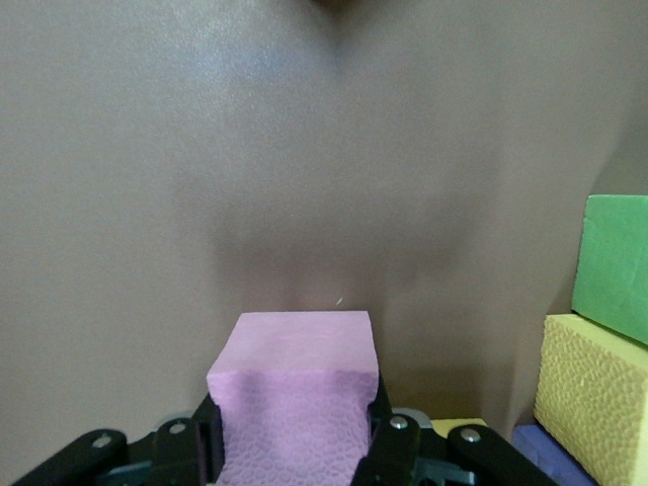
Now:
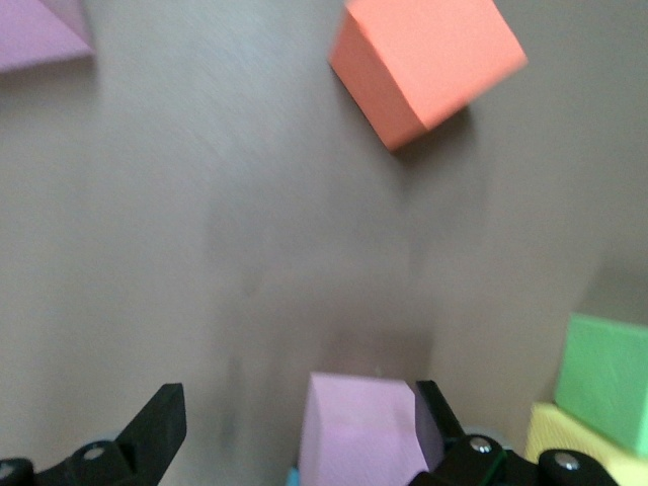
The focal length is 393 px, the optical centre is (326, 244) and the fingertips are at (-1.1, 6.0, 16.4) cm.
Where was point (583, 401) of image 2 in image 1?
[610, 303]
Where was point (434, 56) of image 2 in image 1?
out of view
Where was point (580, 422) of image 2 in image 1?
[608, 332]
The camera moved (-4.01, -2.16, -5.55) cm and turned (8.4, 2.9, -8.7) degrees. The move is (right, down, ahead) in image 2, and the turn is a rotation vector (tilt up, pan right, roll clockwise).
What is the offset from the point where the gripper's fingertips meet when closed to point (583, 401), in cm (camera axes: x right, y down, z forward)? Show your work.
Match in image 1: (610, 303)
Lens distortion: small
Without the rotation = (610, 303) rotated by (-8.4, -2.9, 8.7) degrees = (575, 402)
Shift in x = 575 - 583 = -8 px, too small to triangulate
Estimated depth ≈ 23.1 cm
Right of the camera ≈ 15.3 cm
Down from the camera ≈ 9.3 cm
From the fingertips = (right, down, depth) - fingertips = (15.3, 9.3, 23.1) - (-1.1, 6.0, 16.4) = (16.4, 3.3, 6.7) cm
Would the fingertips close on that exact spot? no
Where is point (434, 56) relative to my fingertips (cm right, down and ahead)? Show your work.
Match in image 1: out of view, so can't triangulate
Estimated depth ≈ 17.1 cm
Right of the camera ≈ 4.8 cm
Down from the camera ≈ -8.3 cm
From the fingertips = (right, down, depth) - fingertips = (4.8, -8.3, 17.1) - (-1.1, 6.0, 16.4) = (5.9, -14.3, 0.7) cm
Would the fingertips close on that exact spot? no
